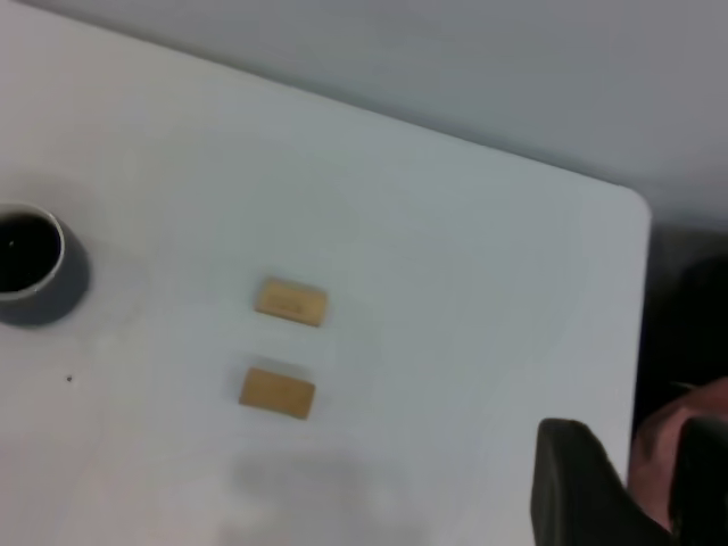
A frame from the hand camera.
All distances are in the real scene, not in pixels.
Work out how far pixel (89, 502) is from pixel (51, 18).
45.8 cm
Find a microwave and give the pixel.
Microwave not visible
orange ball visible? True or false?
False
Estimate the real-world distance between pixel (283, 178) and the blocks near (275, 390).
21.6 cm
